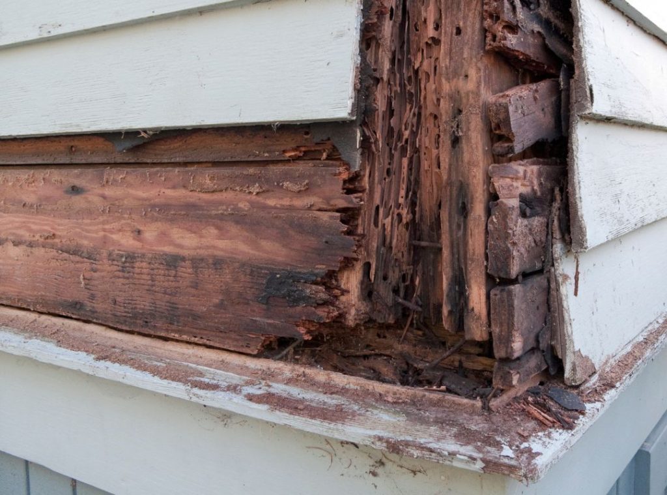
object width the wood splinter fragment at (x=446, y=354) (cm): 0.6
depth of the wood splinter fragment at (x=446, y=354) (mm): 965
